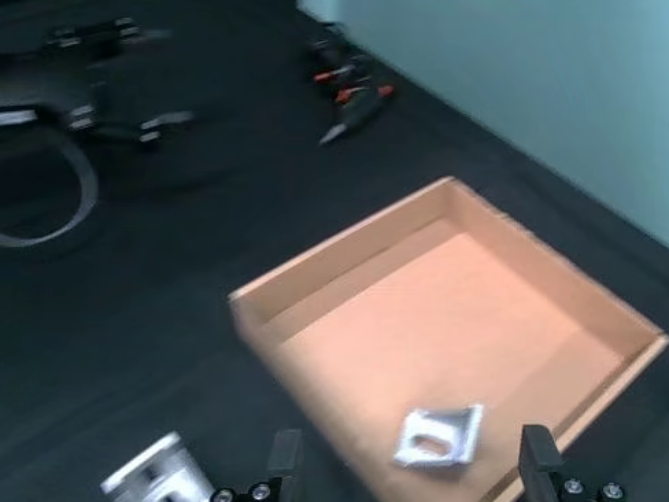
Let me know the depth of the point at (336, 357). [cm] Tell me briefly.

The camera is separated from the point at (336, 357) by 36.1 cm.

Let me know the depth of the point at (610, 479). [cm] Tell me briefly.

The camera is separated from the point at (610, 479) by 30.7 cm.

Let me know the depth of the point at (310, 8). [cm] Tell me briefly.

The camera is separated from the point at (310, 8) by 109.2 cm.

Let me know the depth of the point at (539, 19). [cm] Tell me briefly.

The camera is separated from the point at (539, 19) by 74.3 cm.

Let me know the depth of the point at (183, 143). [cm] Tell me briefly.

The camera is separated from the point at (183, 143) by 51.8 cm.

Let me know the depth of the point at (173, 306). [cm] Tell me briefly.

The camera is separated from the point at (173, 306) by 38.9 cm.

